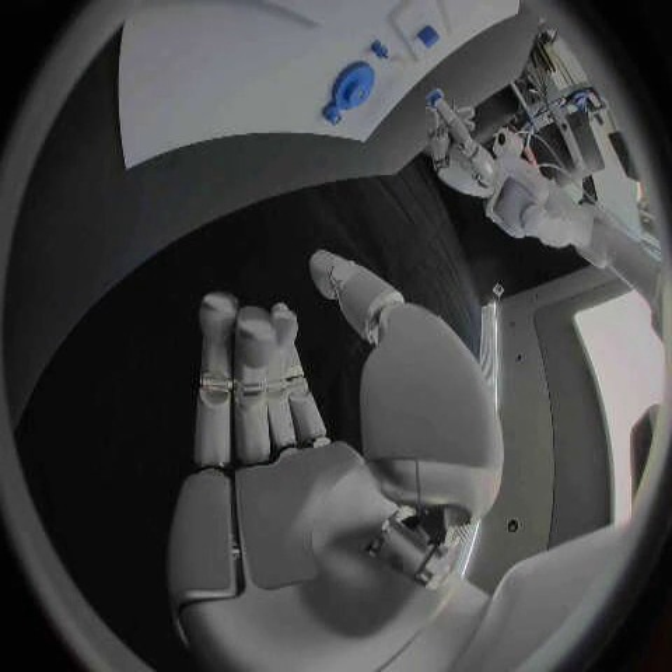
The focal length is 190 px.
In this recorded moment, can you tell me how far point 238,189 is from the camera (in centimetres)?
22.9

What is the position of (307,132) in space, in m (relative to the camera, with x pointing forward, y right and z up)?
(0.208, -0.033, 0.230)

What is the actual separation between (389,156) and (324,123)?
38.8cm

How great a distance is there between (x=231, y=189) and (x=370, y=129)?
276mm

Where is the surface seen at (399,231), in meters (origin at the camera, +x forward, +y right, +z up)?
(1.254, 0.505, 0.609)

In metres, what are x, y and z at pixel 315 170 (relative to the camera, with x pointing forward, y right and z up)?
(0.327, -0.030, 0.268)

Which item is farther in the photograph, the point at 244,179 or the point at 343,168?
the point at 343,168

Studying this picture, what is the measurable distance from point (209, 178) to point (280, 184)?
0.503ft

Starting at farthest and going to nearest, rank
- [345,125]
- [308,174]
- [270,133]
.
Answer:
[308,174]
[345,125]
[270,133]

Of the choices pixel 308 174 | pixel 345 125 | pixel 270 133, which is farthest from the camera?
pixel 308 174

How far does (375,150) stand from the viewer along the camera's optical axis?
391mm

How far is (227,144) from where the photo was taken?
0.486 ft

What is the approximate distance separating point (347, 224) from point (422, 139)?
0.508 m

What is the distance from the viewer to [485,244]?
7.527 ft

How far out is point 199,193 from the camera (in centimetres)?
17.7

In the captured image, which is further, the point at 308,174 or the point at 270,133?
the point at 308,174

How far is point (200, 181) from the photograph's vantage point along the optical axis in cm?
16.3

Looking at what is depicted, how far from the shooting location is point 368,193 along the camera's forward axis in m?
1.087

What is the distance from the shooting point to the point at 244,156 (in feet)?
0.592

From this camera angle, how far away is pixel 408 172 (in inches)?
61.99

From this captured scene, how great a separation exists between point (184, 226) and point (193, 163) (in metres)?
0.090

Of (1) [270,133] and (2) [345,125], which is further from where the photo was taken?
(2) [345,125]

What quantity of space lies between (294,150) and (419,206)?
1832mm
